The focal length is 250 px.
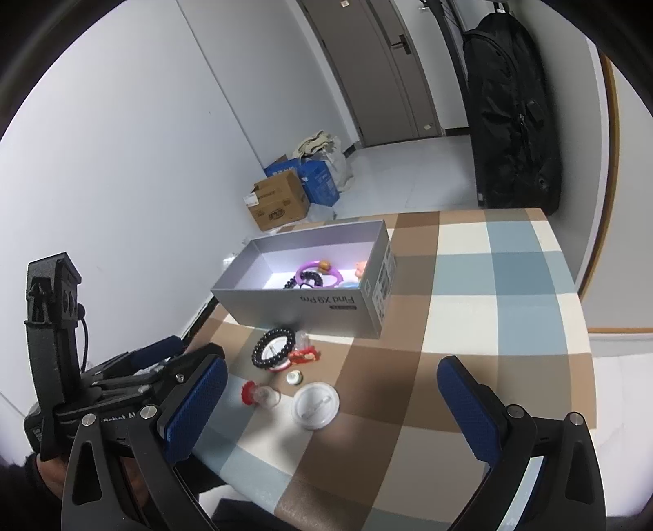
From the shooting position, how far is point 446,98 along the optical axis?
5.352 ft

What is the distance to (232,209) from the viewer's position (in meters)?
1.163

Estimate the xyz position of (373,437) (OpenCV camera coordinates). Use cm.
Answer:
(2.8, 10.7, 15.1)

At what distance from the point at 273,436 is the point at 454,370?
0.519ft

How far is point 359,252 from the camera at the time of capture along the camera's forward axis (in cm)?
27.5

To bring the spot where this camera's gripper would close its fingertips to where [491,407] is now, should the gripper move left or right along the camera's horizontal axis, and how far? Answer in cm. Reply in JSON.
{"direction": "right", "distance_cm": 5.1}

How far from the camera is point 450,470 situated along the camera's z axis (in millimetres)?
113

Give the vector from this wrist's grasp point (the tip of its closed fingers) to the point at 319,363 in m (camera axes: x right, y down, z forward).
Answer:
(-0.013, 0.035, 0.088)

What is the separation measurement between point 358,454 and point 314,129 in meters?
2.108

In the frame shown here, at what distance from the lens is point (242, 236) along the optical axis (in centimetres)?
123.6

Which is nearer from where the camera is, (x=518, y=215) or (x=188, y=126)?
(x=518, y=215)

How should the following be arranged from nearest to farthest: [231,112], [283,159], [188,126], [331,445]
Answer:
[331,445] → [188,126] → [231,112] → [283,159]

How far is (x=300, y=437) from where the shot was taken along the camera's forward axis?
0.168 meters

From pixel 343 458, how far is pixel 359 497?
32 mm

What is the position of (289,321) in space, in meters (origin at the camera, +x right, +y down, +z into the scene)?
(-0.043, 0.037, 0.243)

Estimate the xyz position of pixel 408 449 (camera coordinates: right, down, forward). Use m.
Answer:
(0.050, 0.109, 0.135)

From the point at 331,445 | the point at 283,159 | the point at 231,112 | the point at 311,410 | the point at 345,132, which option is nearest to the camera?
the point at 331,445

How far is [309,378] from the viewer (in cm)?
20.8

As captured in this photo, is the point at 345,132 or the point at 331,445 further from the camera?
the point at 345,132

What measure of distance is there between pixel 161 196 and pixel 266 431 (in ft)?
3.432

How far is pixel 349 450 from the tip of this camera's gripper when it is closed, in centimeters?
8.3

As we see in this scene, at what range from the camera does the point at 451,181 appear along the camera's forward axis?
1239mm

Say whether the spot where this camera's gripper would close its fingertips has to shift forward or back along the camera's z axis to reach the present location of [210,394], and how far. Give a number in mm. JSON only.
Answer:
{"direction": "back", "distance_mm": 47}

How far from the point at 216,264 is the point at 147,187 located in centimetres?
50.0

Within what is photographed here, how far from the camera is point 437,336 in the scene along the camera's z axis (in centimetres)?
19.2

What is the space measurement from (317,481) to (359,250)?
0.225 metres

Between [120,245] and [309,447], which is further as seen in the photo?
[120,245]
